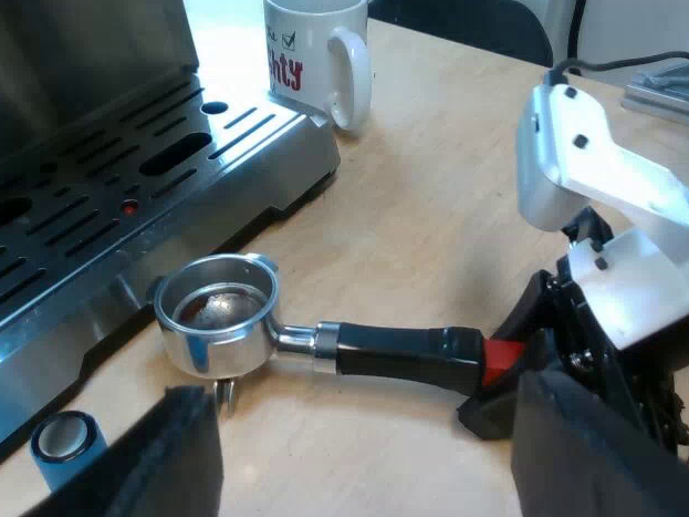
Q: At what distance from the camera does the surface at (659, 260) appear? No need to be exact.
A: 26 cm
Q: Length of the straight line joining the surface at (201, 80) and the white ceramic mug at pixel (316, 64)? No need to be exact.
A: 9 cm
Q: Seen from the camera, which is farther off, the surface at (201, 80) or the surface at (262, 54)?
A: The surface at (262, 54)
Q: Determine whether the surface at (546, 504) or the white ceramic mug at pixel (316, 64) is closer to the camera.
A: The surface at (546, 504)
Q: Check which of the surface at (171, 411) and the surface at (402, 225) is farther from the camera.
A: The surface at (402, 225)
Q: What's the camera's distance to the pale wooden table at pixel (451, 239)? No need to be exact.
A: 46 cm
